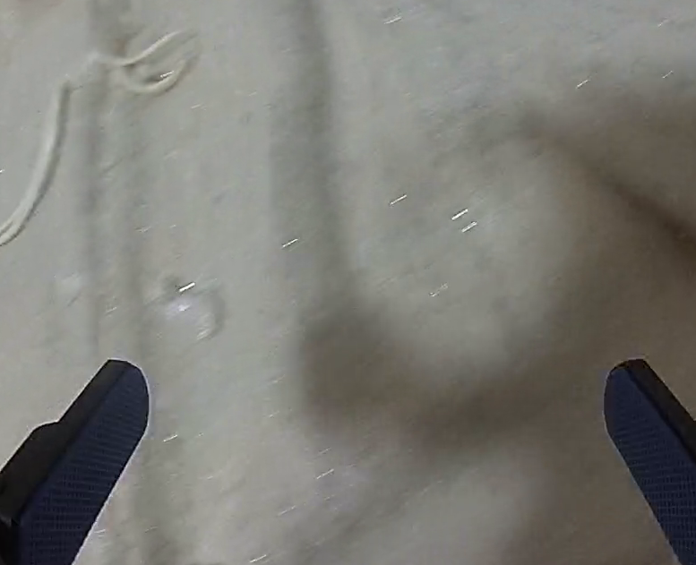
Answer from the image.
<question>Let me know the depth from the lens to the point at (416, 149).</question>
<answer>18.4 cm</answer>
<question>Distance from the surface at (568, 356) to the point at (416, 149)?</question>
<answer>8.7 cm</answer>
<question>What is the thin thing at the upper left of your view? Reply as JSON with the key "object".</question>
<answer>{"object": "pale curved cord or string"}</answer>
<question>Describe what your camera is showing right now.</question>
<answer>Two dark gripper fingers reach in from the lower corners over a pale, softly shadowed surface with small shiny streaks and a curved, light-coloured strand at the upper left.</answer>
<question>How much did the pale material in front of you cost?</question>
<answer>Can't tell from a photo.</answer>
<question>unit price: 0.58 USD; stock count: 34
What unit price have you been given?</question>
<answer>The unit price is 0.58 USD.</answer>
